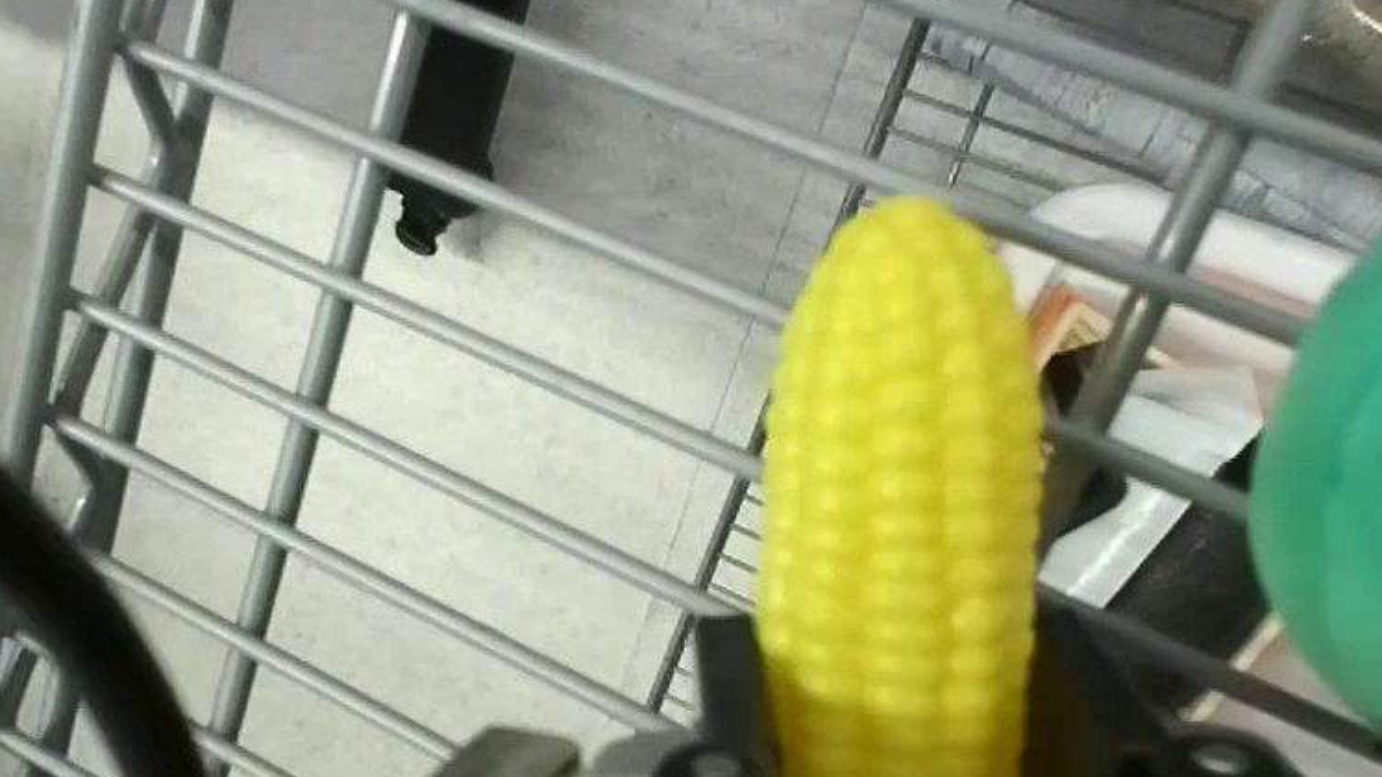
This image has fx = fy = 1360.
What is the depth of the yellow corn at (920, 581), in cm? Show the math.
Real size ≈ 3.1 cm
Edges: (760, 574), (1030, 587)
Size in pixels = sqrt((1030 - 760)^2 + (587 - 574)^2) = 270 px
Depth = focal length * real size / size in pixels = 1360 * 3.1 / 270 = 15.6 cm
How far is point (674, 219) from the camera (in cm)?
92.6
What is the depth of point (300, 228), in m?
1.015
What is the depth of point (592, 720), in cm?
104.9
